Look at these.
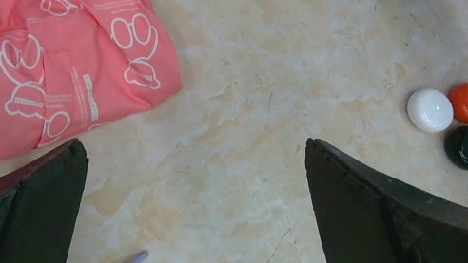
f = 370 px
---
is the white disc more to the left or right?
right
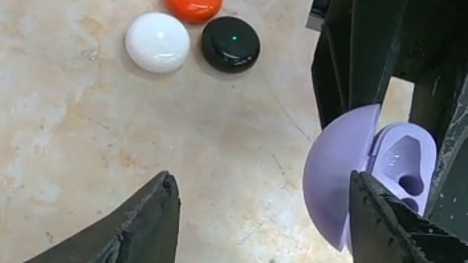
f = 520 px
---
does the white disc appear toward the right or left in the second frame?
left
